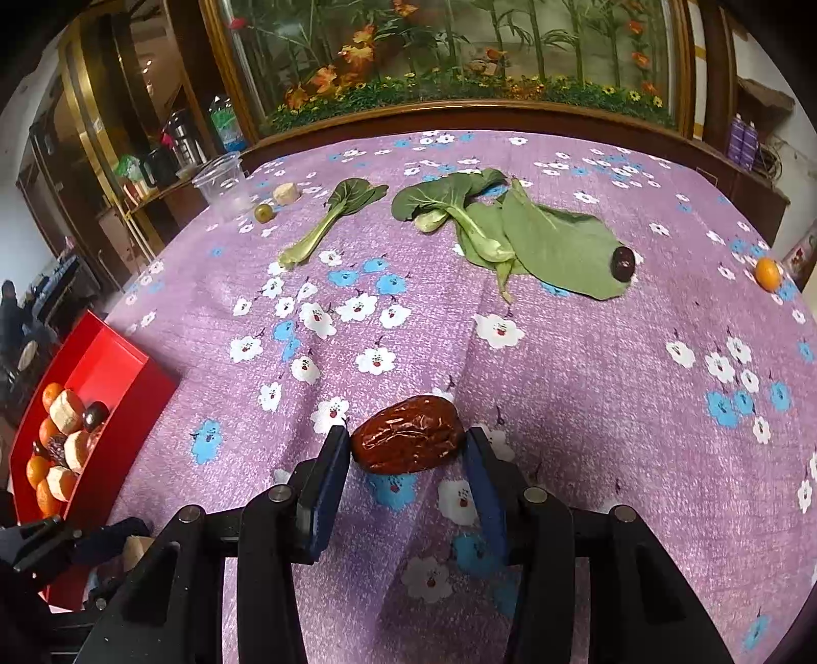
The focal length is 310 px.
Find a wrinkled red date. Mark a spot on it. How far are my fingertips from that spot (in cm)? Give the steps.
Where the fingertips would meet: pixel (406, 438), depth ≈ 12.9 cm
Wrinkled red date: pixel (407, 434), depth ≈ 11.1 cm
Forward = object depth - fingertip depth = 11.1 - 12.9 = -1.8 cm
Right of the fingertips ≈ 0.0 cm
Down from the fingertips ≈ -0.7 cm
Straight-line distance = √(forward² + right² + down²) = √((-1.8)² + 0.0² + (-0.7)²) = 1.9 cm
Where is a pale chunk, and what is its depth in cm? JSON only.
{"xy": [285, 193], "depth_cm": 32.9}
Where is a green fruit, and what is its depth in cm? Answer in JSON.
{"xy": [264, 212], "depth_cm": 30.9}
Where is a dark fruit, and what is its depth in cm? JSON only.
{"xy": [623, 263], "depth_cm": 16.3}
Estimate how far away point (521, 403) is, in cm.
13.4
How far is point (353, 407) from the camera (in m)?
0.148
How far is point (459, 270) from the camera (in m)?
0.195
